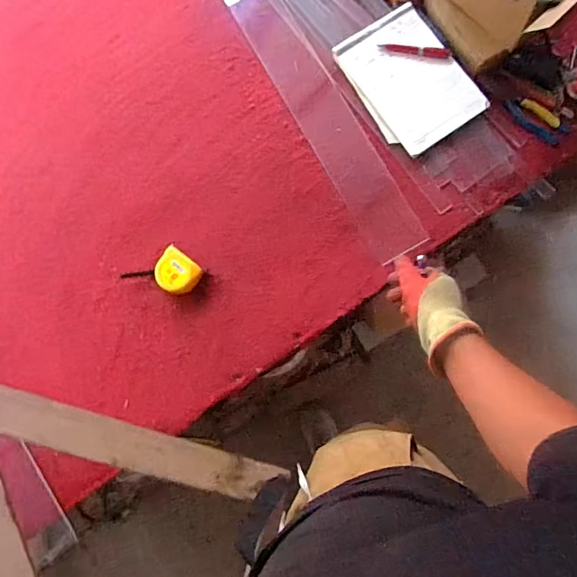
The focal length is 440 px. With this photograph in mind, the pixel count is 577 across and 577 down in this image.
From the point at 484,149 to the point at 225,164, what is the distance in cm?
47.4

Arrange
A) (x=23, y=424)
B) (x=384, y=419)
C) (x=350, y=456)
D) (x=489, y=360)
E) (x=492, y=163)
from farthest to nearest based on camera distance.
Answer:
(x=384, y=419)
(x=492, y=163)
(x=350, y=456)
(x=23, y=424)
(x=489, y=360)

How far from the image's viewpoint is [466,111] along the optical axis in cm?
80.5

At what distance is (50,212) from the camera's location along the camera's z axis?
0.836 metres

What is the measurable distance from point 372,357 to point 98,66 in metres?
1.106

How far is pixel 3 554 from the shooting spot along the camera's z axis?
553 millimetres

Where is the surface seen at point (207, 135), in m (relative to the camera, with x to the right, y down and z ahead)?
(-0.146, -0.279, 0.861)

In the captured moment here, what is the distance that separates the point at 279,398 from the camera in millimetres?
1477

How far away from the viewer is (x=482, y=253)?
159.5 centimetres

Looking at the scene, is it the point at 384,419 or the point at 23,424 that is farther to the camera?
the point at 384,419

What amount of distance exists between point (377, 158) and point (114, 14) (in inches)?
24.28

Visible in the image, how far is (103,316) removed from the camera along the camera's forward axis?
0.773 meters

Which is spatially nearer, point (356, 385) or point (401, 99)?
point (401, 99)

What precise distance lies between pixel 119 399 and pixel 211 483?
214 millimetres

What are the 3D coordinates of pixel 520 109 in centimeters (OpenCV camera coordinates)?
(43.4, -32.9, 81.7)

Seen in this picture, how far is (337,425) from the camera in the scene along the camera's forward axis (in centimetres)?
149.1

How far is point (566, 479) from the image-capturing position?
1.153 ft

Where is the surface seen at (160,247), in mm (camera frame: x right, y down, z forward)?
(-221, -68, 804)

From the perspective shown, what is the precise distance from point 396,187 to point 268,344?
1.170 feet

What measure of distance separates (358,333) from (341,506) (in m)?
1.082

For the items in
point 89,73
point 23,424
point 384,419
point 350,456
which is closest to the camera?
point 23,424

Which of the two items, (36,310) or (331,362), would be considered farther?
(331,362)

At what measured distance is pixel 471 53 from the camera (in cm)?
86.3
